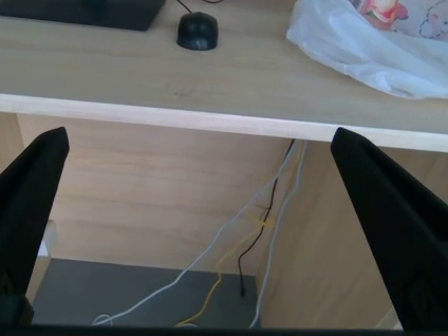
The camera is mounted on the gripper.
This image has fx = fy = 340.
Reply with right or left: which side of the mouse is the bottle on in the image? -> right
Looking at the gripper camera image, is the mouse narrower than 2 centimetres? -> no
